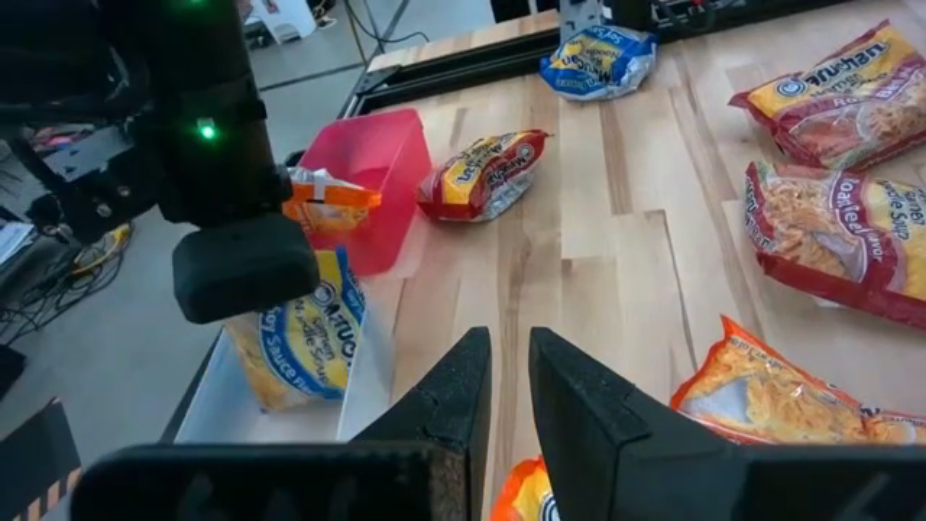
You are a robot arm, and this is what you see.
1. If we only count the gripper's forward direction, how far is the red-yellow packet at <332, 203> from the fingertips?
Roughly 11.0 in ahead of the tips.
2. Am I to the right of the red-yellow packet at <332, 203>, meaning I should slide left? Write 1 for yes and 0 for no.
1
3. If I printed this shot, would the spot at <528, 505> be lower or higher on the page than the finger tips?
In the shot, the spot at <528, 505> appears lower than the finger tips.
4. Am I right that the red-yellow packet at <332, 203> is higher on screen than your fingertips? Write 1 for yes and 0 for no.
1.
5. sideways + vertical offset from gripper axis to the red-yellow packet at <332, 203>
It's 4.8 in to the left and 1.1 in down in the gripper's frame.
